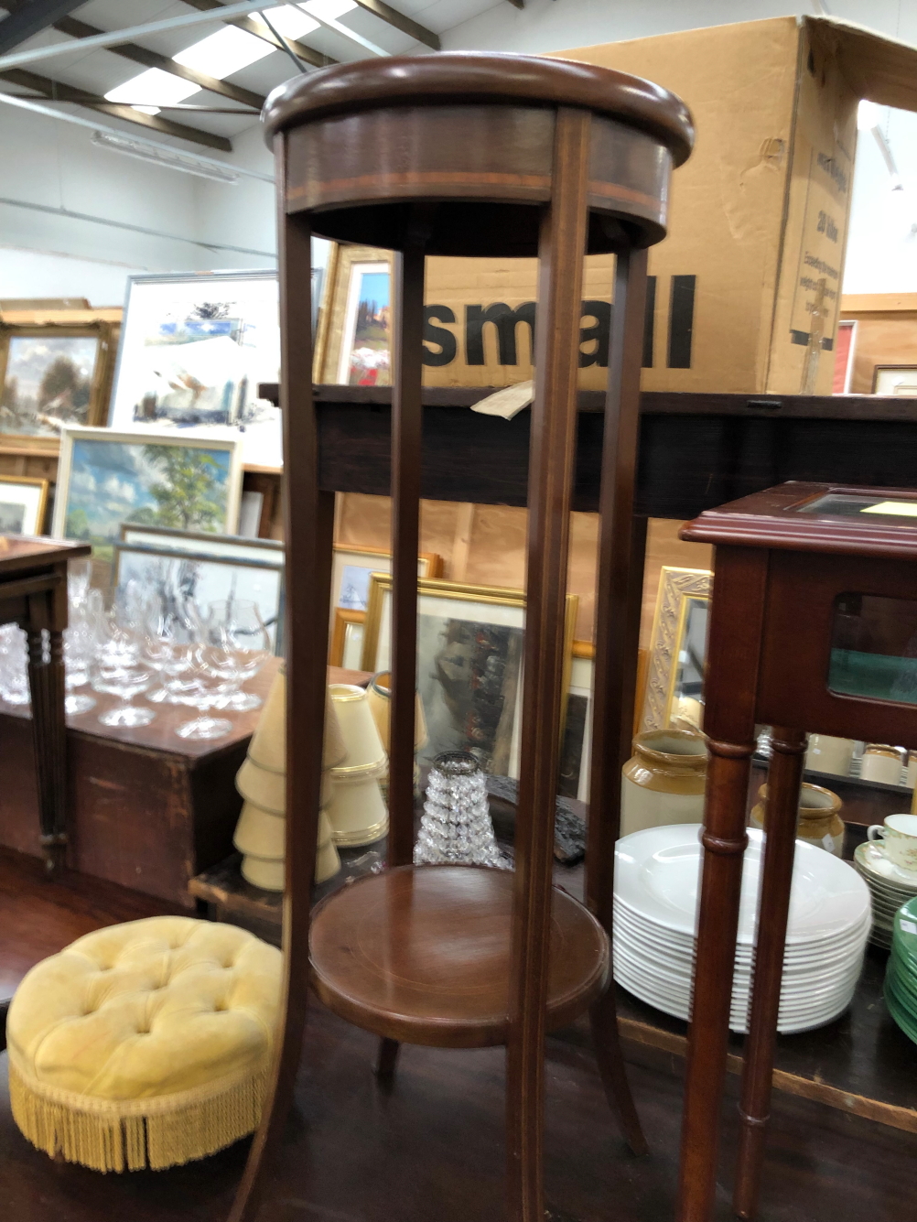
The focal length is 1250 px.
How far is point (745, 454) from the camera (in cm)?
103.1
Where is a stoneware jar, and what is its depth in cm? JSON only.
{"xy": [663, 780], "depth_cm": 128.7}
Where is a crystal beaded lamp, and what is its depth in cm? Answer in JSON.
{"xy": [457, 816], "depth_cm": 121.2}
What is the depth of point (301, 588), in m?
0.933
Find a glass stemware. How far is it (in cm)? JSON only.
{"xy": [240, 646], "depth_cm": 184.8}
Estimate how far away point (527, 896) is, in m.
0.869
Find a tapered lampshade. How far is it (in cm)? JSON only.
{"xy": [384, 705], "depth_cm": 154.6}
